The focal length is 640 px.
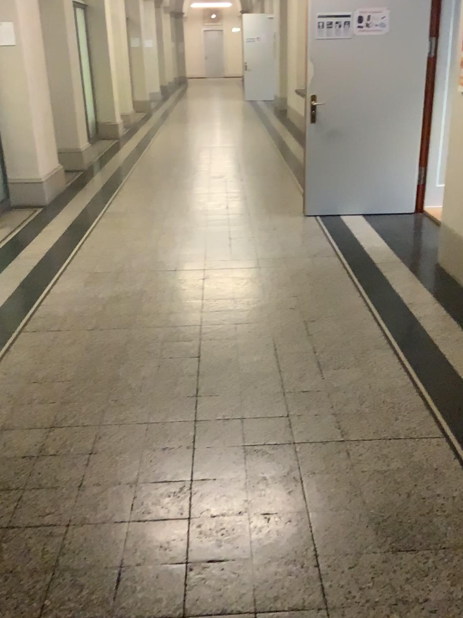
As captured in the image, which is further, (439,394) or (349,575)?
(439,394)

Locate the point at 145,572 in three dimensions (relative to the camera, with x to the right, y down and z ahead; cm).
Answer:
(-26, 79, 196)

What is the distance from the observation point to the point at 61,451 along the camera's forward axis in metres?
2.55

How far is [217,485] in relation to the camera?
2.33 m

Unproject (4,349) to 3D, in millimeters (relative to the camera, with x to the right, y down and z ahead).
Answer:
(-1201, 214, 3428)

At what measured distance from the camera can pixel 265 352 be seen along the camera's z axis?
3.30 metres

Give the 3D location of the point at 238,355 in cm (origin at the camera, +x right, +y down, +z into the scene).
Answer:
(4, 24, 328)

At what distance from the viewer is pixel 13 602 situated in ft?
6.15

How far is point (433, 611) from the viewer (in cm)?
178

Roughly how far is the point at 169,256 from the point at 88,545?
2.94m

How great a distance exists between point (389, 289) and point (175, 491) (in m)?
2.26

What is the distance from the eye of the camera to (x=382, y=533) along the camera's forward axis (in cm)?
207

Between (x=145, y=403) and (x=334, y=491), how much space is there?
3.22 feet

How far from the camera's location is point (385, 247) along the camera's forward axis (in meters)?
4.89

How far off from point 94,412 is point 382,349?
1478 millimetres

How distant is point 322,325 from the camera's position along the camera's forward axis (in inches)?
141

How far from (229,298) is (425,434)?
5.68ft

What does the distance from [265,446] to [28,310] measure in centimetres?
202

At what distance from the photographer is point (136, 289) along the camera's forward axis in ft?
13.8
